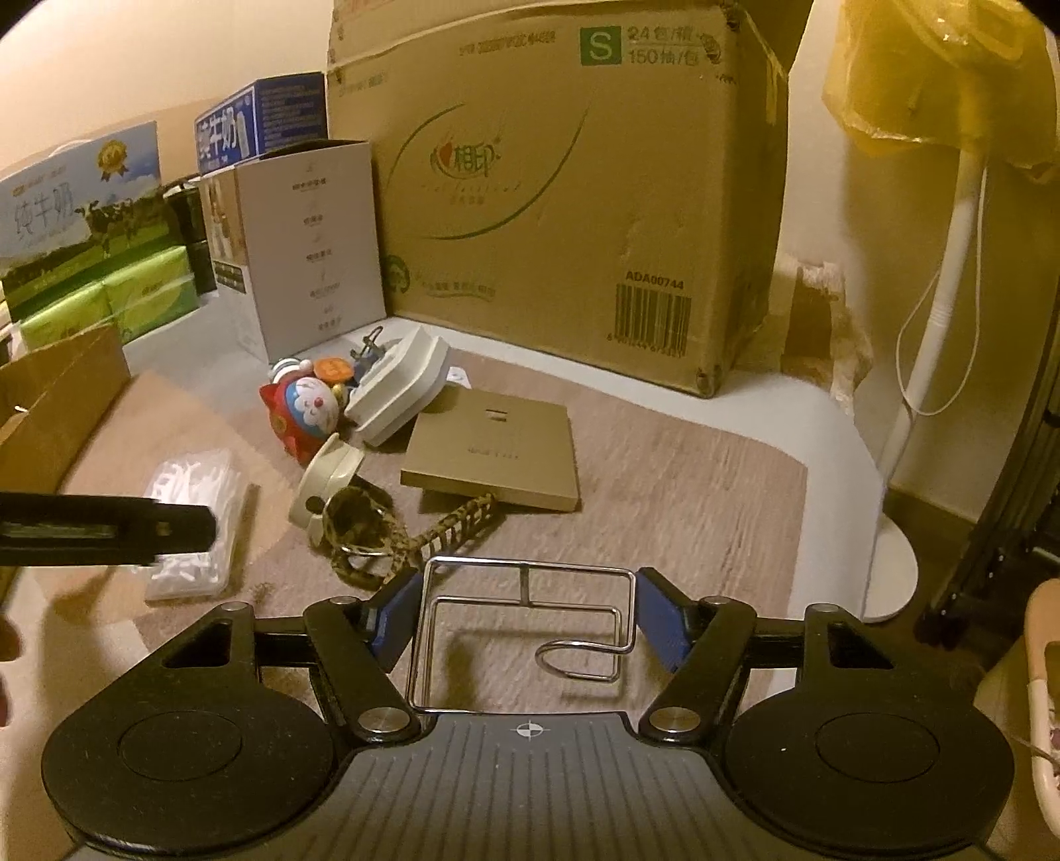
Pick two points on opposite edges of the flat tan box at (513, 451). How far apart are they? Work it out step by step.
Physical size ≈ 8.7 cm
Opposite edges: (412, 433), (576, 463)
Size in pixels = √((576 − 412)² + (463 − 433)²) = 167 px
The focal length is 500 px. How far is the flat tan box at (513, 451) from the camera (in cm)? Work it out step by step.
Distance = focal length × physical size / size in pixels = 500 × 8.7 / 167 = 26.0 cm
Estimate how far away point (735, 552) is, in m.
0.214
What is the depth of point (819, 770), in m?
0.042
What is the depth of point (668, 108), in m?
0.231
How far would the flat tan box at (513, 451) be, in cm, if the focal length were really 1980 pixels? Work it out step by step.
Distance = focal length × physical size / size in pixels = 1980 × 8.7 / 167 = 103.1 cm
